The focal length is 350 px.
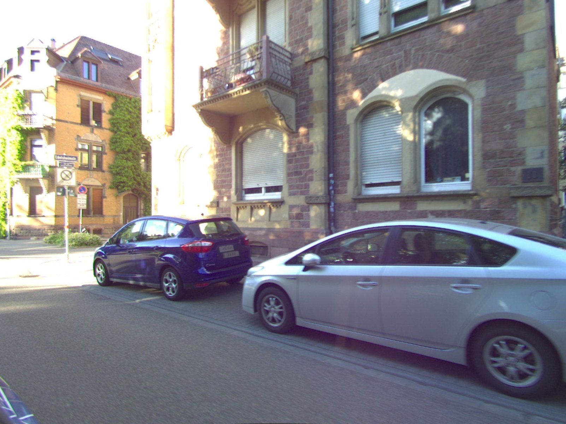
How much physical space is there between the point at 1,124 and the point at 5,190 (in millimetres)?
4774

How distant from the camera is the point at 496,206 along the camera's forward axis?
252 inches

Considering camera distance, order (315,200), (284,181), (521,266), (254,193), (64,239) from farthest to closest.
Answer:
1. (64,239)
2. (254,193)
3. (284,181)
4. (315,200)
5. (521,266)

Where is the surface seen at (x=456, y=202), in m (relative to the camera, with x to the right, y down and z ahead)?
(3.32, -0.18, 6.81)

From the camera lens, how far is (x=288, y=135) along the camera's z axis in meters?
9.10

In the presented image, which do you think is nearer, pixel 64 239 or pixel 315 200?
pixel 315 200

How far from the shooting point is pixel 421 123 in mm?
7492

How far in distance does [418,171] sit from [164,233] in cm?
528

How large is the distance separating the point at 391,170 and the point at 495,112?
219cm

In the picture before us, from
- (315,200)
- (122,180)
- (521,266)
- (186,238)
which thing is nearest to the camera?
(521,266)

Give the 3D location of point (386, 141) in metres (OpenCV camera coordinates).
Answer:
(2.33, -1.55, 7.94)

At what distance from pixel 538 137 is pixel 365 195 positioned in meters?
3.25

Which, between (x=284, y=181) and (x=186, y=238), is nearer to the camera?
(x=186, y=238)

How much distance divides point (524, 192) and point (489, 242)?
11.7 feet

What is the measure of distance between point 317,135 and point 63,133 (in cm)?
2446

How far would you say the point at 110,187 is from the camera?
28.1 metres

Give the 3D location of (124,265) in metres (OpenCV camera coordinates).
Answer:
(-3.29, 1.08, 7.29)

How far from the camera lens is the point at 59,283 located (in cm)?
874

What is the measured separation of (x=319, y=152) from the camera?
8494 mm

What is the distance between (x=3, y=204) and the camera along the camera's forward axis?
26.1 meters

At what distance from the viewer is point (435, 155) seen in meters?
7.48

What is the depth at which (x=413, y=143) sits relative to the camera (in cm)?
733

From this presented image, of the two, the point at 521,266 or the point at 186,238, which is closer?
the point at 521,266
